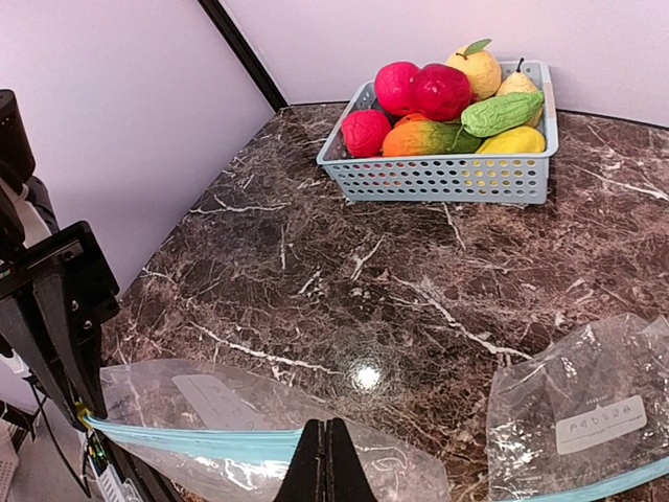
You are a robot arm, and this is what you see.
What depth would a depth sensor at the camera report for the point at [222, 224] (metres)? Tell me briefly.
0.638m or so.

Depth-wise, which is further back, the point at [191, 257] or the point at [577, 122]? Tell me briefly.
My answer is the point at [191, 257].

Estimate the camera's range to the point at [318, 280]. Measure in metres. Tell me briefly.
Close to 0.449m.

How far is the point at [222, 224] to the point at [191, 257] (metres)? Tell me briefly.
roughly 0.083m

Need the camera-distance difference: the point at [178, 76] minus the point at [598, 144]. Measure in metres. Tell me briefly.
About 0.327m further away.

